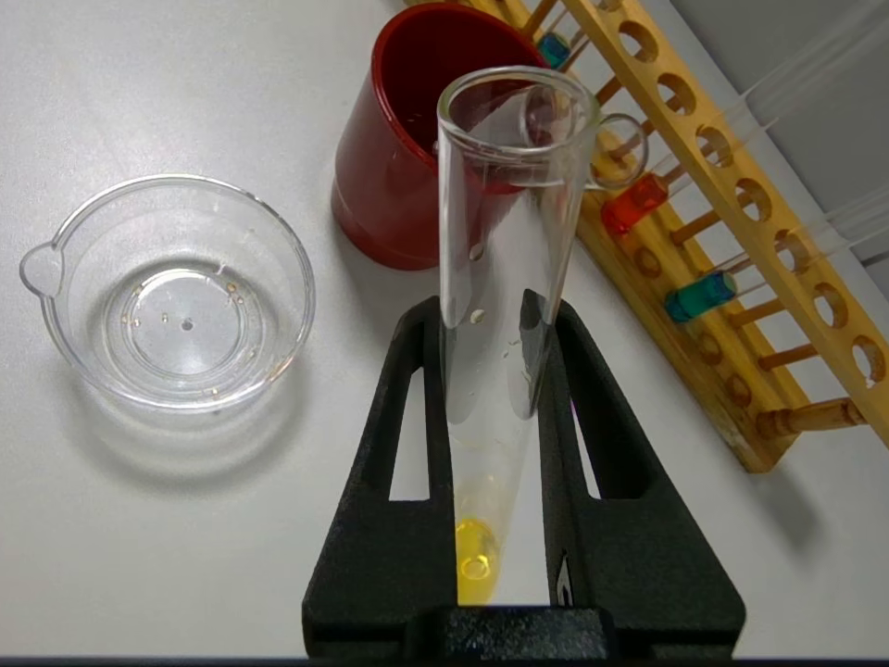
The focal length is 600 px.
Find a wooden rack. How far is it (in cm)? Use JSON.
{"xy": [731, 367], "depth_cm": 33.9}
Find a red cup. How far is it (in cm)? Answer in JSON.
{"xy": [443, 40], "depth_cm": 23.9}
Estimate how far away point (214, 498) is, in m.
0.23
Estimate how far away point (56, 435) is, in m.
0.21
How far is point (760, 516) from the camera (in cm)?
33.4
